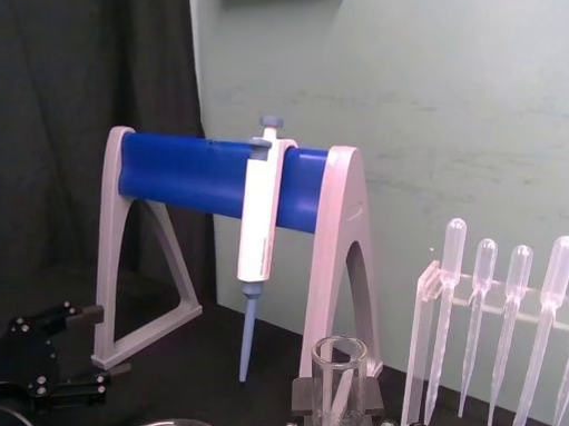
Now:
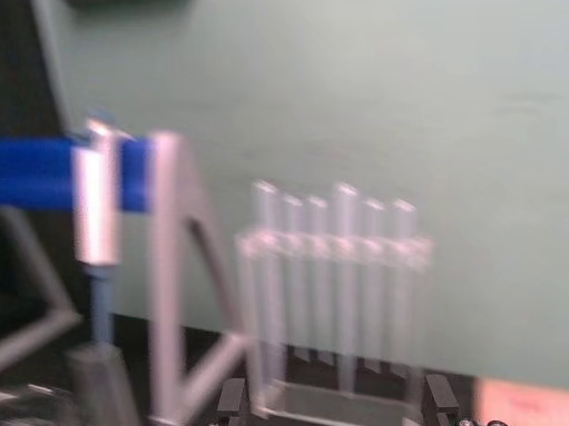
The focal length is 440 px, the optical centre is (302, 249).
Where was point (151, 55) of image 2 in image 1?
[295, 41]
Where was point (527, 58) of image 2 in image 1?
out of view
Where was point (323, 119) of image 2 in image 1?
[478, 124]
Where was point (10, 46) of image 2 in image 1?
[160, 28]
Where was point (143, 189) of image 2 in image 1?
[307, 206]
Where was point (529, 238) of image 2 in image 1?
out of view
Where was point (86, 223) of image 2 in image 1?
[245, 237]
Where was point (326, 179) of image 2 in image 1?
[471, 190]
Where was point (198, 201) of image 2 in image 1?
[361, 222]
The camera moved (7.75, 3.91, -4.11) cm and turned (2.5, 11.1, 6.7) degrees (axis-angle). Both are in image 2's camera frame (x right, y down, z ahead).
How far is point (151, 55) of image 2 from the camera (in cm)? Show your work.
Match in image 1: (295, 41)
Lens distortion: small
Without the rotation = (295, 41) rotated by (-2.5, -11.1, -6.7) degrees = (186, 66)
Shift in x = 186 − 151 = 35 px
Pixels from centre = 186 − 302 = -116 px
Depth = (focal length × move right − pixels from centre × move ahead) / shift = (440 × 7.75 − (-116) × (-4.11)) / 35 = (3410 − 476.76) / 35 = 2933.24 / 35 = 83.8 cm
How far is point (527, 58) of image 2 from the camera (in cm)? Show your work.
Match in image 1: out of view, so can't triangulate
Depth by eye ≈ 61.9 cm
